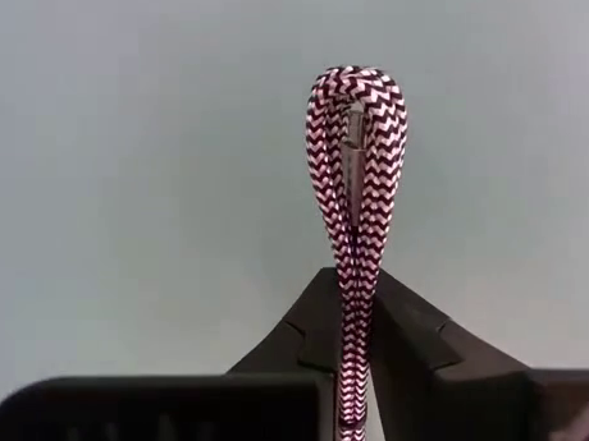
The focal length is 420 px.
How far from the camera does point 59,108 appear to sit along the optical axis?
0.137m

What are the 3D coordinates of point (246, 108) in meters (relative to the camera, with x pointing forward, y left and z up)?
(0.130, 0.015, 0.035)

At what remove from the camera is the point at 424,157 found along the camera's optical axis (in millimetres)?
126

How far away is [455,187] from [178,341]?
109 mm

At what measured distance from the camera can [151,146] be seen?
0.448 ft

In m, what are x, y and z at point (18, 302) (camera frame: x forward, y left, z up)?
(0.156, 0.100, -0.030)

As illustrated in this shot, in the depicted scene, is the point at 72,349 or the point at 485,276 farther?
the point at 72,349

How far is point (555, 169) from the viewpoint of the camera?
0.120 meters

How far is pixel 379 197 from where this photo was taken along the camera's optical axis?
0.269 ft

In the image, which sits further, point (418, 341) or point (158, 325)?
point (158, 325)

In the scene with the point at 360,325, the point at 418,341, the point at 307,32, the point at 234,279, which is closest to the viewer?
the point at 418,341

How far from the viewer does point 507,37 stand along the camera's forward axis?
11.3 cm

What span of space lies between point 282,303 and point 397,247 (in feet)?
0.142

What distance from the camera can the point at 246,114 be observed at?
13.0 cm

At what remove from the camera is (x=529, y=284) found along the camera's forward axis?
0.127 m

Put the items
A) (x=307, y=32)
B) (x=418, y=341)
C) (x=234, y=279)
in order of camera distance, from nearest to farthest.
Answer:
(x=418, y=341) < (x=307, y=32) < (x=234, y=279)

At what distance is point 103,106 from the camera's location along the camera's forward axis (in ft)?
0.444

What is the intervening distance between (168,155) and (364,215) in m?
0.079

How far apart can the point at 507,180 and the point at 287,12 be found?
0.272 feet

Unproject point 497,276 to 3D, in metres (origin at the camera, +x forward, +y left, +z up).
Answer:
(0.128, -0.065, -0.018)

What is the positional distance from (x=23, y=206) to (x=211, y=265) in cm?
6.8

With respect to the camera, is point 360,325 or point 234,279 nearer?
point 360,325

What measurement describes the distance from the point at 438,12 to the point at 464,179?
4.9 cm
